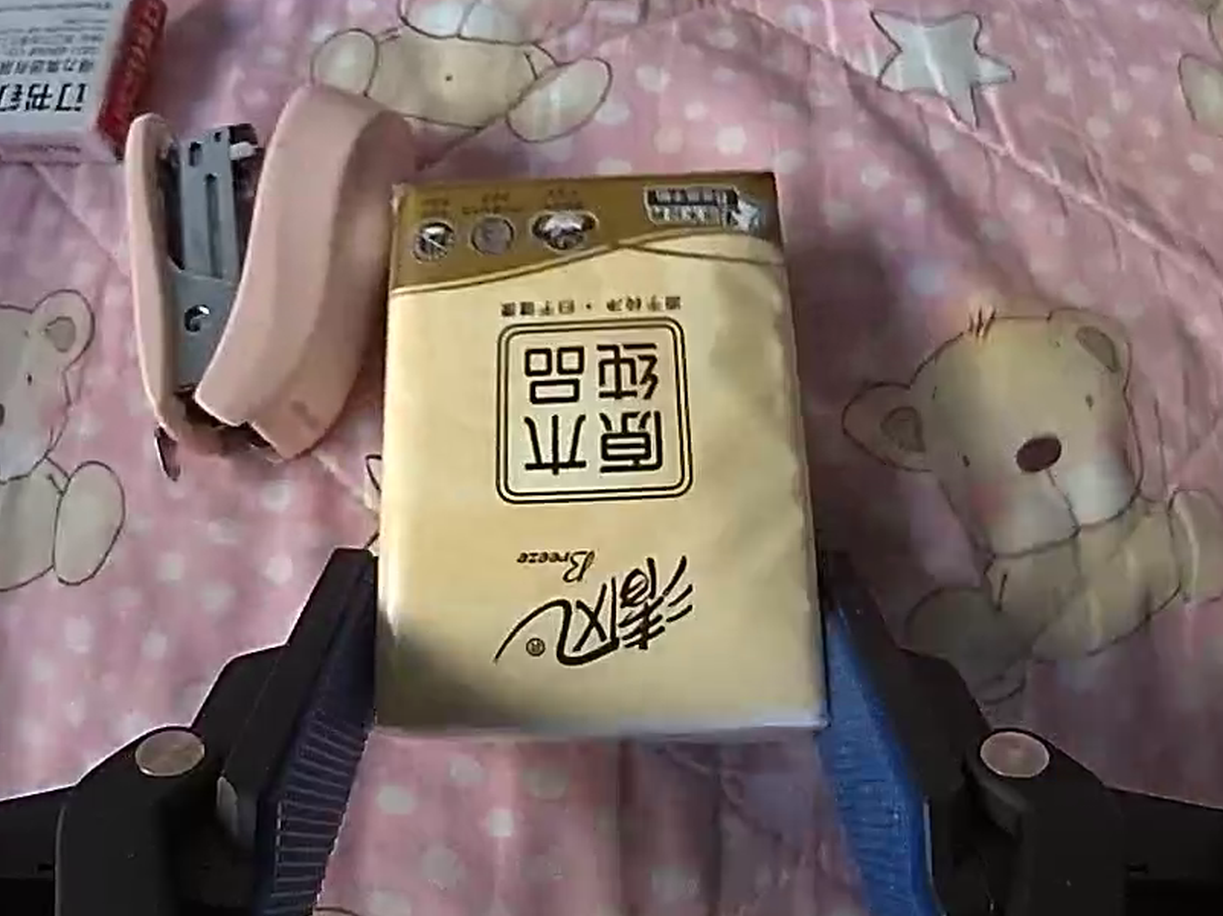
The width across the small carton @ (597, 518) works out to 2.0 in.
Of the small carton @ (597, 518) and the pink stapler, the lower depth value goes to the small carton.
